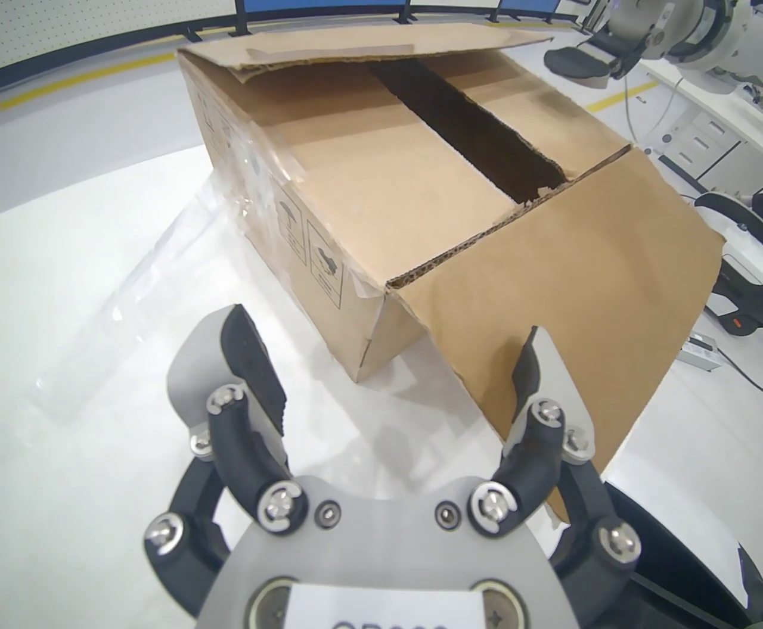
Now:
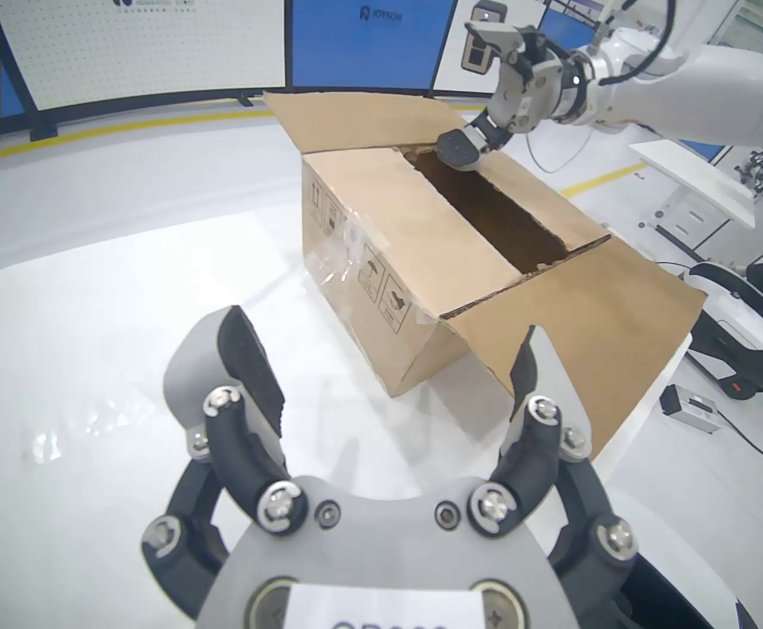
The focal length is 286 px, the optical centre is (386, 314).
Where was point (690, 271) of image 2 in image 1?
[695, 203]
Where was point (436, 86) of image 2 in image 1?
[414, 2]
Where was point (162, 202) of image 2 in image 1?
[110, 164]
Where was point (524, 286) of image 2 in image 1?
[521, 222]
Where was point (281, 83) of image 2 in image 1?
[231, 10]
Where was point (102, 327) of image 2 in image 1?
out of view
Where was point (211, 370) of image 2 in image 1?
moved
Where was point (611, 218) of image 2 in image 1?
hidden
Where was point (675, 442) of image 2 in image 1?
[674, 382]
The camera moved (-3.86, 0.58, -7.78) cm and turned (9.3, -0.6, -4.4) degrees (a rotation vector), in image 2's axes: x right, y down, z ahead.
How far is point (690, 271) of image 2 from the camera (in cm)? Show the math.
Match in image 1: (695, 203)
Lens distortion: too large to triangulate
Depth by eye ≈ 147.8 cm
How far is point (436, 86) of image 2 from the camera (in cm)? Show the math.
Match in image 1: (414, 2)
Lens distortion: too large to triangulate
Depth by eye ≈ 274.0 cm
